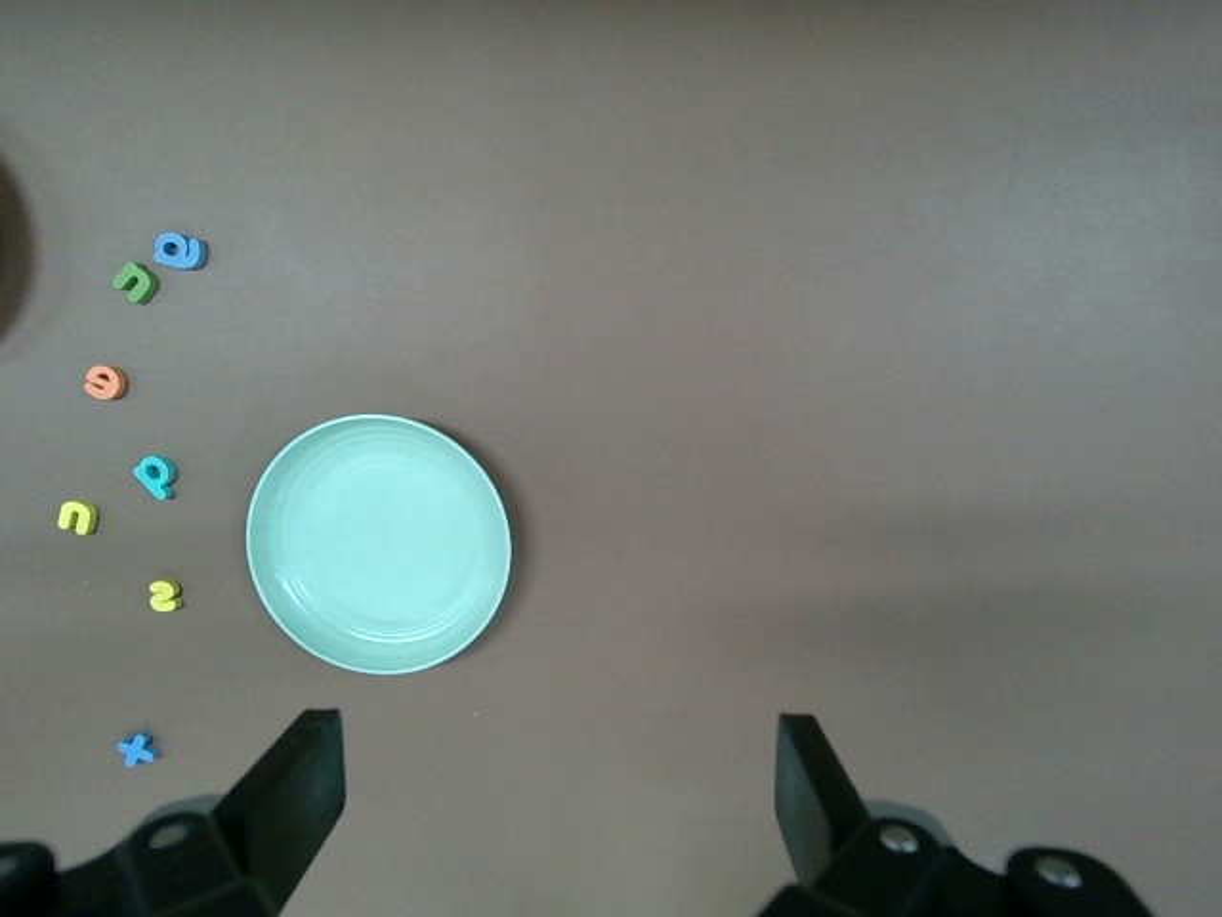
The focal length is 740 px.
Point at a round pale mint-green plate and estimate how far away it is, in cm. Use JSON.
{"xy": [379, 553], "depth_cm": 57.2}
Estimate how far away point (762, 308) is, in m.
0.544
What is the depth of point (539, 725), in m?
0.591
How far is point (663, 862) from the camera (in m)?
0.605
